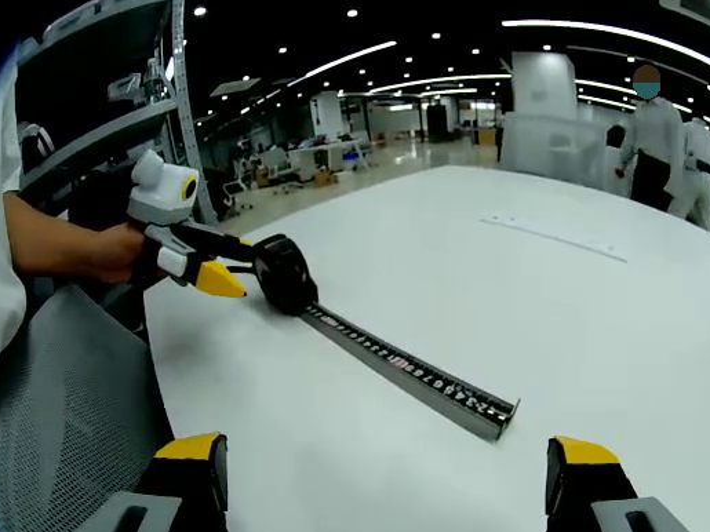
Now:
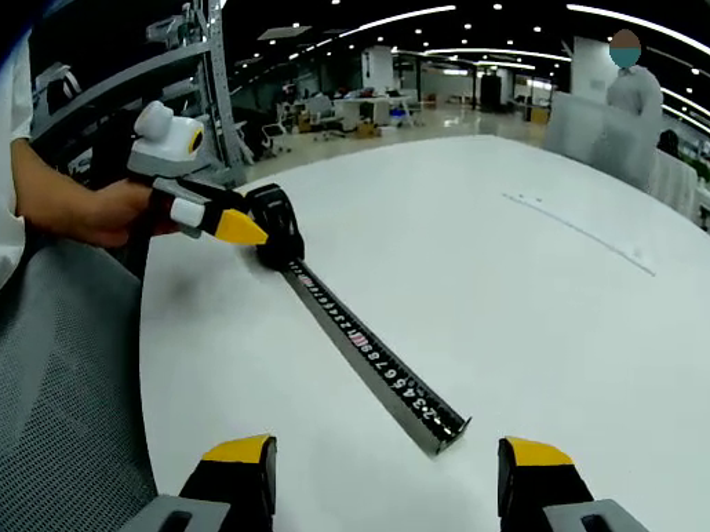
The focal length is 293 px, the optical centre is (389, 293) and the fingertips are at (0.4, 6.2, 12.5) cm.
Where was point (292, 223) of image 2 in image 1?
[305, 271]
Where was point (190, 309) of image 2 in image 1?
[209, 357]
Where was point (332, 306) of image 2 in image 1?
[364, 339]
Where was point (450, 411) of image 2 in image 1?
[500, 401]
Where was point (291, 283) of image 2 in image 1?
[314, 325]
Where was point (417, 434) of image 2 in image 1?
[475, 428]
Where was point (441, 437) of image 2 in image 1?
[500, 423]
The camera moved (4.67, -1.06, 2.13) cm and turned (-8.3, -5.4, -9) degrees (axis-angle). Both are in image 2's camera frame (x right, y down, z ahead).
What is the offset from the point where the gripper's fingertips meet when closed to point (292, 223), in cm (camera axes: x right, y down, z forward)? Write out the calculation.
In image 1: (305, 271)
Lens distortion: small
With the camera's turn undone = (305, 271) rotated by (8.3, 5.4, 9) degrees = (340, 218)
Disparity in x = 340 - 292 = 48 px
Pixels from centre = 340 - 389 = -49 px
Depth = (focal length · move right - pixels from centre · move ahead) / disparity = (293 · 4.67 - (-49) · 2.13) / 48 = (1368.31 - (-104.37)) / 48 = 1472.68 / 48 = 30.7 cm
Right of the camera ≈ -10.7 cm
Down from the camera ≈ -7.8 cm
Offset = (right, down, depth) - fingertips = (-10.7, -7.8, 30.7) - (0.4, 6.2, 12.5) = (-11.1, -14.0, 18.2) cm
Between the fingers? no
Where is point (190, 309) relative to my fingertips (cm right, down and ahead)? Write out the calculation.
In image 1: (209, 357)
Lens distortion: too large to triangulate
Depth ≈ 26.0 cm
Right of the camera ≈ -21.1 cm
Down from the camera ≈ 1.6 cm
Offset = (right, down, depth) - fingertips = (-21.1, 1.6, 26.0) - (0.4, 6.2, 12.5) = (-21.5, -4.6, 13.5) cm
Between the fingers? no
